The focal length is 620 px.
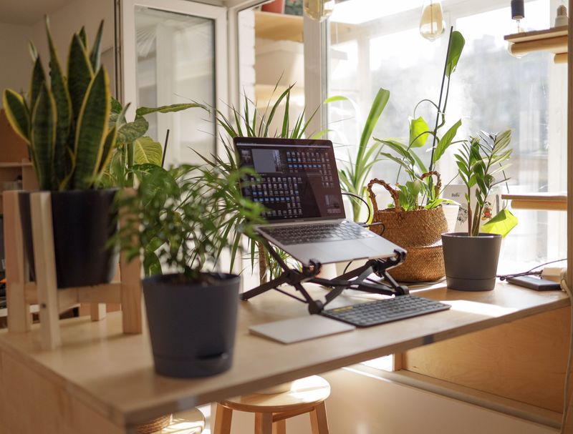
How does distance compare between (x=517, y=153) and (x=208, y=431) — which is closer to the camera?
(x=517, y=153)

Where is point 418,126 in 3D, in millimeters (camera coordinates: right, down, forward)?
(452, -309, 2105)

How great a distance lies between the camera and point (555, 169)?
86.3 inches

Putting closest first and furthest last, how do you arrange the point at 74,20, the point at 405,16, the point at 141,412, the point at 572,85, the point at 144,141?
the point at 141,412 < the point at 572,85 < the point at 144,141 < the point at 405,16 < the point at 74,20

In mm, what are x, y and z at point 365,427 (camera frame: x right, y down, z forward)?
(285, 760, 2215)

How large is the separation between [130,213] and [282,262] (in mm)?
570

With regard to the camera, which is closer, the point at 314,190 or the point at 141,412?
the point at 141,412

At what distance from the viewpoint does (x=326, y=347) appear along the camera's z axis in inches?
44.5

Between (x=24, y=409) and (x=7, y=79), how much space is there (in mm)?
3358

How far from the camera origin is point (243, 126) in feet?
12.1

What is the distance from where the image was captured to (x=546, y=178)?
222cm

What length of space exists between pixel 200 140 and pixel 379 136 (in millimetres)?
1198

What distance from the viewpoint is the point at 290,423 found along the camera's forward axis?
241 cm

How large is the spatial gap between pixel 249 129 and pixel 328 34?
1195 millimetres

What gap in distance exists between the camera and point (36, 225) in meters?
1.12

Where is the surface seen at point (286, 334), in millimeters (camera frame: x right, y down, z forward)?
(-1, 229, 1200)

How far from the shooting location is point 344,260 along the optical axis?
4.85 feet

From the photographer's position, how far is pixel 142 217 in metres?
0.99

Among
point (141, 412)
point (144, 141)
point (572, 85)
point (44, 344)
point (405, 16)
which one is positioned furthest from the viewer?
point (405, 16)

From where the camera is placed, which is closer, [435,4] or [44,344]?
[44,344]

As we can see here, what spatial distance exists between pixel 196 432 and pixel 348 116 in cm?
176

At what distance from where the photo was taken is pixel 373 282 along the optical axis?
165 centimetres

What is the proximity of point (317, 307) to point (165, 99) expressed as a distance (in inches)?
96.1
